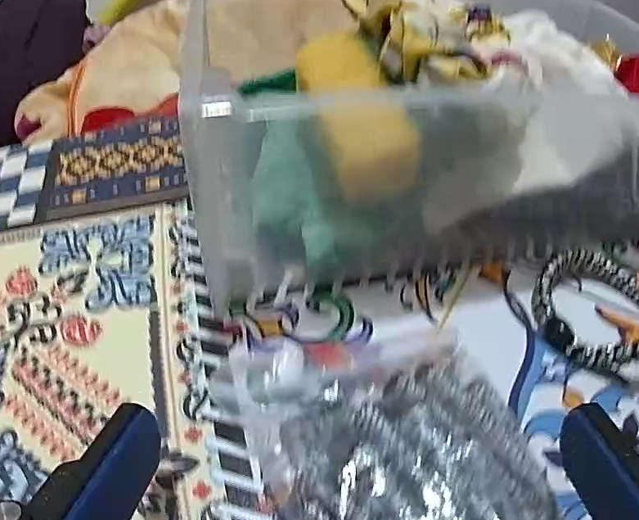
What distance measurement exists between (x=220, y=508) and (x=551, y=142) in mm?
149

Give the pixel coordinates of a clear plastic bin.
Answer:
(231,112)

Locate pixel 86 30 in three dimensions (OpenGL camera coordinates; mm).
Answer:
(-429, 411, -774)

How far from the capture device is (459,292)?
0.179m

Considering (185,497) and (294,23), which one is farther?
(294,23)

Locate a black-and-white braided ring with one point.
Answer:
[599,313]

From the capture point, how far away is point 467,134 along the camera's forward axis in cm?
14.0

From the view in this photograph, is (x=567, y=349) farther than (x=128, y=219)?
No

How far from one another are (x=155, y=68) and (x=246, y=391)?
24.67 inches

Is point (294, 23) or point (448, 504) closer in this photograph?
point (448, 504)

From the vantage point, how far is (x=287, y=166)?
134 millimetres

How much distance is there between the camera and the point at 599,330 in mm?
165

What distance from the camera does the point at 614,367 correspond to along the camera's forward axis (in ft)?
0.502

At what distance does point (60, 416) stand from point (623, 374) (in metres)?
0.189

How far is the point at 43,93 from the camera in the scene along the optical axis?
1.947 ft

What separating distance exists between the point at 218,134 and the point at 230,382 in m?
0.074

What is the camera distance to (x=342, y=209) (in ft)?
0.499

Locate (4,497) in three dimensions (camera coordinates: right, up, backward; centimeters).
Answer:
(-9.5, -6.9, -11.5)

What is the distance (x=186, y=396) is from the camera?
14.6 cm
